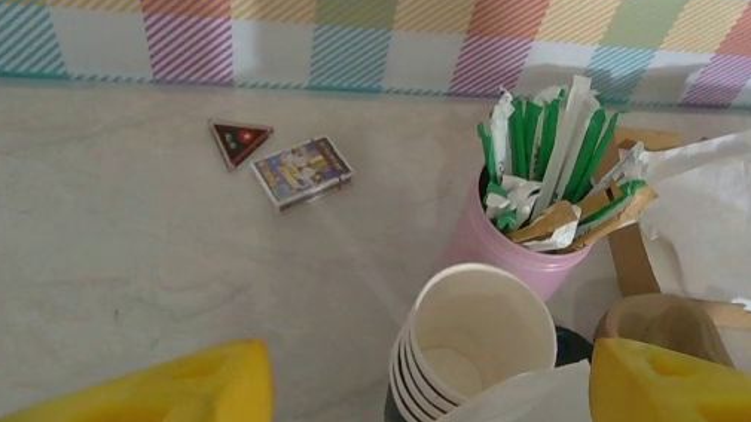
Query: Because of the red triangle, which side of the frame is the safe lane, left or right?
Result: Right.
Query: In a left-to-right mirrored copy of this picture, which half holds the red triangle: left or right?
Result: Right.
